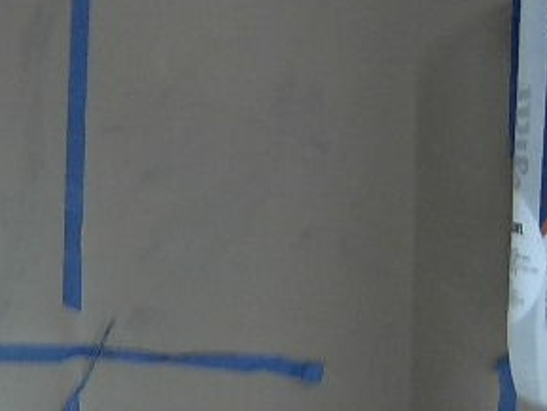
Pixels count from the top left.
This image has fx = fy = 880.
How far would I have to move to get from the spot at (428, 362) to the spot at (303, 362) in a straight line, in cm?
6.8 cm

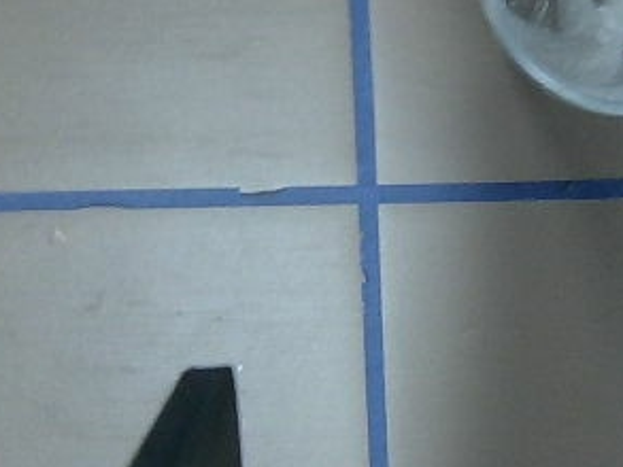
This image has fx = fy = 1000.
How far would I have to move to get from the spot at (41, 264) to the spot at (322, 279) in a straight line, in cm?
14.1 cm

